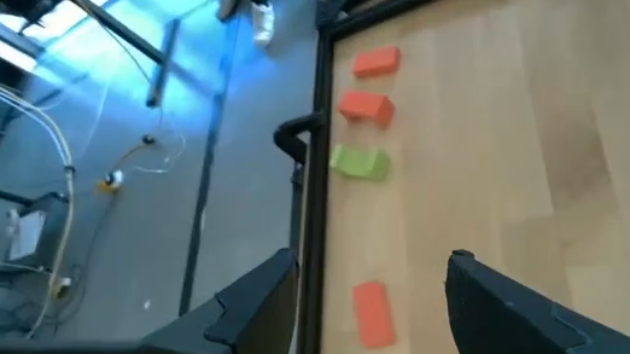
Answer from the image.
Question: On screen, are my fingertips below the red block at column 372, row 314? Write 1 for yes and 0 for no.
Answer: 0

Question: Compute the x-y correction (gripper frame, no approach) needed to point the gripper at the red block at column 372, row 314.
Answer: 2.5 cm right / 18.4 cm down

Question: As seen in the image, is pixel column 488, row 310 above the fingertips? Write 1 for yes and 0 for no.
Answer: 0

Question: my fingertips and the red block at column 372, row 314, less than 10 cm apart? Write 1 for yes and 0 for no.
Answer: 0

